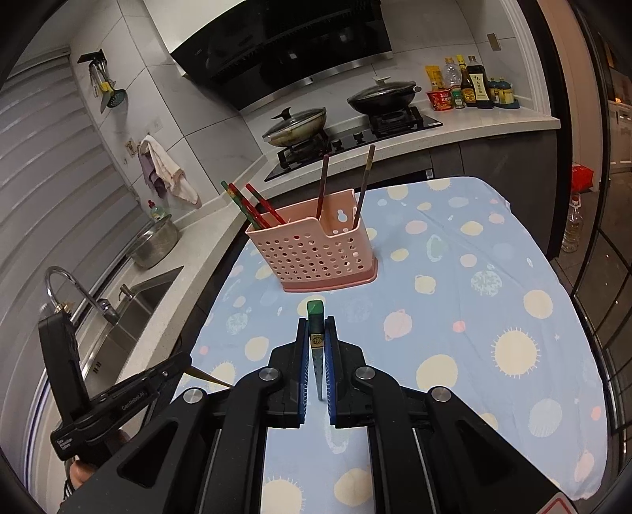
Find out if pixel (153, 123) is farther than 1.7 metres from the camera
No
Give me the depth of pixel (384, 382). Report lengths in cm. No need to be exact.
7 centimetres, roughly.
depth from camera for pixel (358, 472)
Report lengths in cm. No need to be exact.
It's roughly 19 centimetres from the lens.
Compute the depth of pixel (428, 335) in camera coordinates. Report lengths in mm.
Its depth is about 288 millimetres.
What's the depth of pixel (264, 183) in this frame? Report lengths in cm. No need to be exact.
Roughly 97 centimetres.
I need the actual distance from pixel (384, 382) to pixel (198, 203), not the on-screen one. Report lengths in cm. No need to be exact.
Best guess: 108 centimetres.
